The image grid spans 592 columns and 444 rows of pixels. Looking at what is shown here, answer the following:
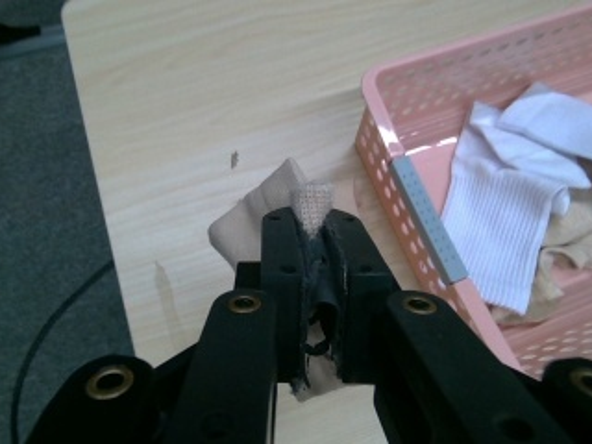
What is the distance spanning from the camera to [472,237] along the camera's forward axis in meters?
0.309

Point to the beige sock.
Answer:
(246, 226)

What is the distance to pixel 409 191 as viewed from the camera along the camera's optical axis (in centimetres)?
23.8

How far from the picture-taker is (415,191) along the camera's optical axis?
23.8 cm

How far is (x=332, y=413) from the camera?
10.85 inches

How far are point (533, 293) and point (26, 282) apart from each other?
1.012 meters

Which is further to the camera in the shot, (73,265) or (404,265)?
(73,265)

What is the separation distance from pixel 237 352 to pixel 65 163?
1.123 m

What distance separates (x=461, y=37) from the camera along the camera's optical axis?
15.22 inches

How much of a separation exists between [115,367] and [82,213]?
1.036m

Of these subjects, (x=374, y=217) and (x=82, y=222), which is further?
(x=82, y=222)

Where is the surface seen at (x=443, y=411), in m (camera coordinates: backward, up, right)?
(-0.053, -0.025, 0.019)

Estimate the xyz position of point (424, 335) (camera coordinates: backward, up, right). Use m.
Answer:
(-0.065, -0.018, 0.020)

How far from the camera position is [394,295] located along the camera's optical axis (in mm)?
77

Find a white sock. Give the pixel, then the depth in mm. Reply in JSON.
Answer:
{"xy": [509, 195], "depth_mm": 305}

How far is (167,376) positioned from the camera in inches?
2.59

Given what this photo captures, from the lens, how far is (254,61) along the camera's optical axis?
0.364 metres

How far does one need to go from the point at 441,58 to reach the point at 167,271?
0.810 feet

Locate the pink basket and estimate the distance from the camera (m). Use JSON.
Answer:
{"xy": [398, 147], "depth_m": 0.248}

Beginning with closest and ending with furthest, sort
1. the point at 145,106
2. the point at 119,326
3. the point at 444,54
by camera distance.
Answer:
1. the point at 444,54
2. the point at 145,106
3. the point at 119,326
